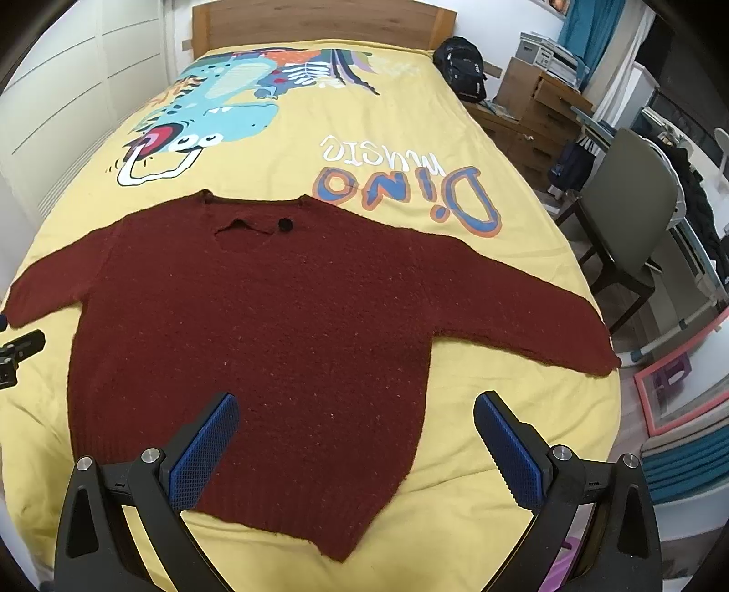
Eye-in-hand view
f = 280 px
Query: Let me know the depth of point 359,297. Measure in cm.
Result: It's 33.1 cm away.
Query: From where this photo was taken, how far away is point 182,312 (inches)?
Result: Roughly 11.4 in.
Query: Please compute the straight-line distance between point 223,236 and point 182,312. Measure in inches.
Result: Roughly 4.9 in in a straight line.
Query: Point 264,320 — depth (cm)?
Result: Point 264,320 sits about 30.6 cm away.
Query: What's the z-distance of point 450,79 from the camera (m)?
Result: Close to 1.095 m.
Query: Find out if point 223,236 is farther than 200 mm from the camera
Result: yes
